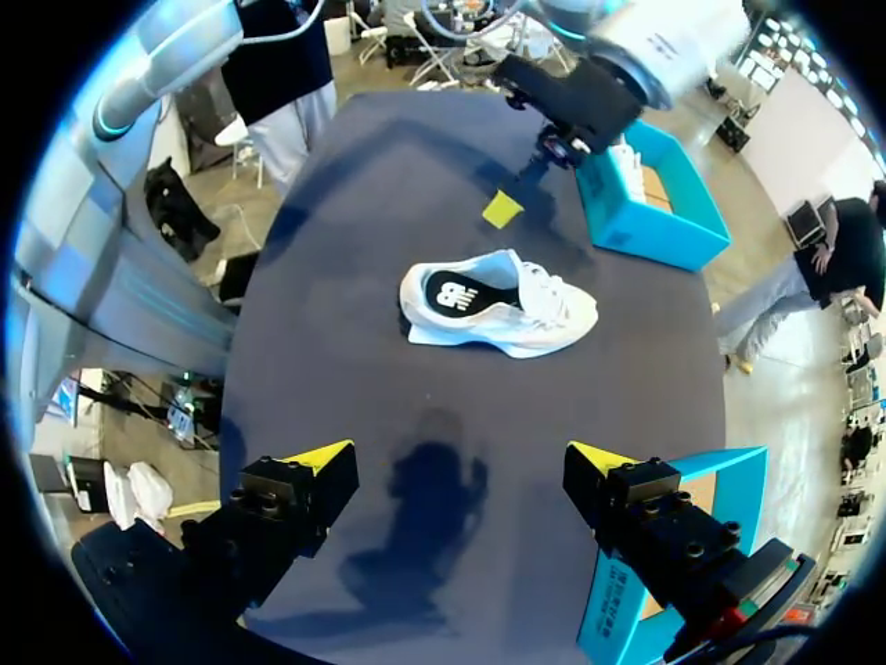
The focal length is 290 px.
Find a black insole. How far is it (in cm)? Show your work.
Pixel: (457, 297)
Opposite edges: (467, 317), (476, 280)
Size in the image = sqrt((476 - 467)^2 + (317 - 280)^2) = 38 px
Actual size: about 4.9 cm
Depth = focal length * actual size / size in the image = 290 * 4.9 / 38 = 37.4 cm
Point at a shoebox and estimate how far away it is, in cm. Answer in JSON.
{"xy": [684, 236], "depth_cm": 41.0}
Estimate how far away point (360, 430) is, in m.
0.383
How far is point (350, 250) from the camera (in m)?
0.463
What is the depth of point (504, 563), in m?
0.337
